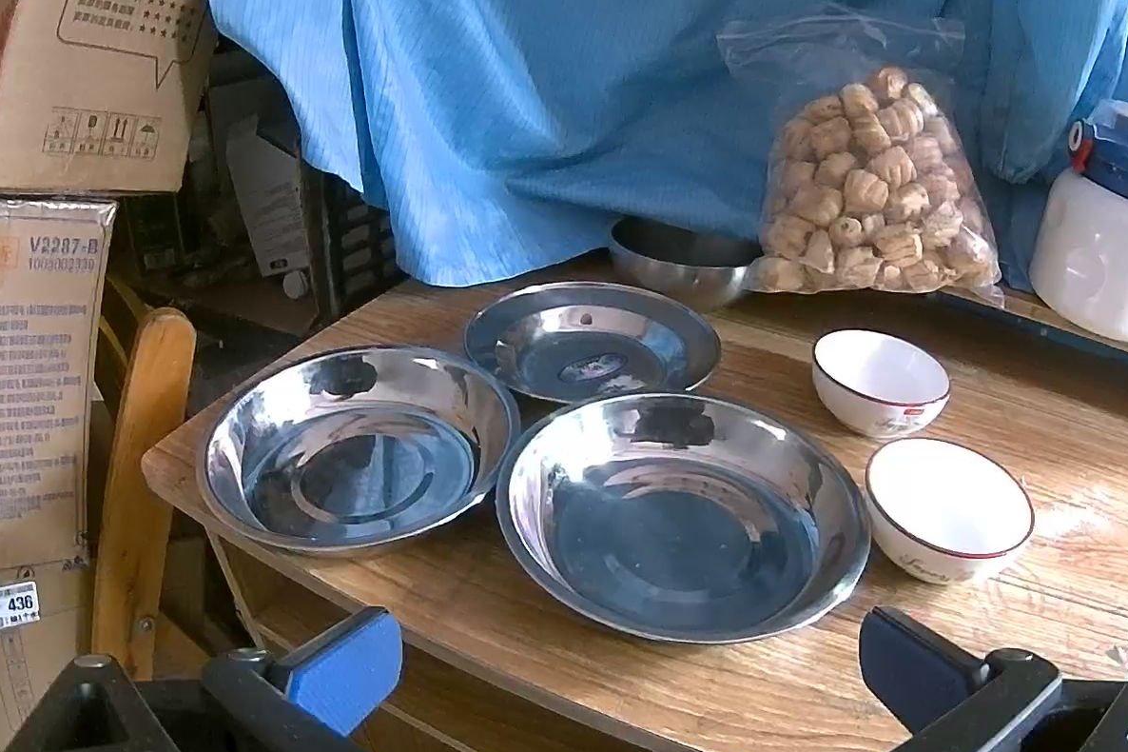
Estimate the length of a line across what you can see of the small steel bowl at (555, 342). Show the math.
Physical span ≈ 15.6 cm
Opposite edges: (464, 343), (719, 343)
Apparent span = 719 − 464 = 255 px
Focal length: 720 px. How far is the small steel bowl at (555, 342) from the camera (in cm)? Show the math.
Distance from the camera = focal length × physical span ÷ apparent span = 720 × 15.6 ÷ 255 = 44.0 cm
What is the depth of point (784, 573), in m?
0.303
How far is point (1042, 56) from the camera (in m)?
0.364
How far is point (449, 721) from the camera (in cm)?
37.1
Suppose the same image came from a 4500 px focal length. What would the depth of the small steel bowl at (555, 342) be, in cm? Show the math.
Distance from the camera = focal length × physical span ÷ apparent span = 4500 × 15.6 ÷ 255 = 275.3 cm
